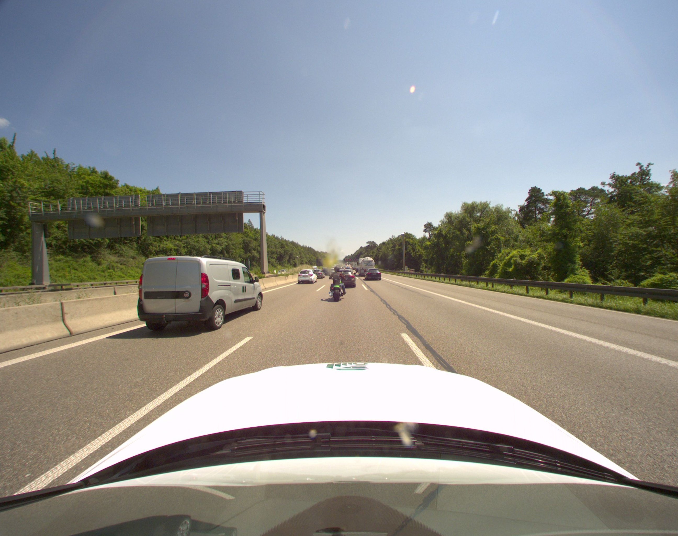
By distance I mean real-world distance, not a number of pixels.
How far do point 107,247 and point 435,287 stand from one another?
5129cm

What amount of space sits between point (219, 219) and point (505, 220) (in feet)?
136

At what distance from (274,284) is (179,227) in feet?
36.6

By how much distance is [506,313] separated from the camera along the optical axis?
8032 mm

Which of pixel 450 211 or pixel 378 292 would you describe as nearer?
pixel 378 292

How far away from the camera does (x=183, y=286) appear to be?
18.4 feet

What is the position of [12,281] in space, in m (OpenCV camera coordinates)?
(-31.95, 1.41, 24.50)

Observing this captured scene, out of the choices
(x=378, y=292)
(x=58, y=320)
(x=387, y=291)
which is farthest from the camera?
(x=387, y=291)

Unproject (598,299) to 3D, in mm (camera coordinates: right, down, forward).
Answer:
(10131, 1287, 10076)

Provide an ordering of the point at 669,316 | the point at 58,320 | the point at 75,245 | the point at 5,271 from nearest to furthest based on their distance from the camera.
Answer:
the point at 58,320 < the point at 669,316 < the point at 5,271 < the point at 75,245

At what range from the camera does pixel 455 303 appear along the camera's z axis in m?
10.4

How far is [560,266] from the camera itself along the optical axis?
24.2m

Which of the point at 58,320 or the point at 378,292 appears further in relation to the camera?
the point at 378,292

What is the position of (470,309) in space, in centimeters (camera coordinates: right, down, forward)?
(448, 149, 893)

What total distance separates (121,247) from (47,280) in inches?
763

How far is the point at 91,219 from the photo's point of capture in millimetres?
24034

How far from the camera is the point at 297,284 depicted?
25689mm

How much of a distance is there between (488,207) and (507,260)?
17.3m

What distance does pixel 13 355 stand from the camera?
4740mm

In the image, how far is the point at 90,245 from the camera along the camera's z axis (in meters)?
36.6

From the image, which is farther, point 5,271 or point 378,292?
point 5,271

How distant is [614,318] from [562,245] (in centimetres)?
2235

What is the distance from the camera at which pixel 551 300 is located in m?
10.9
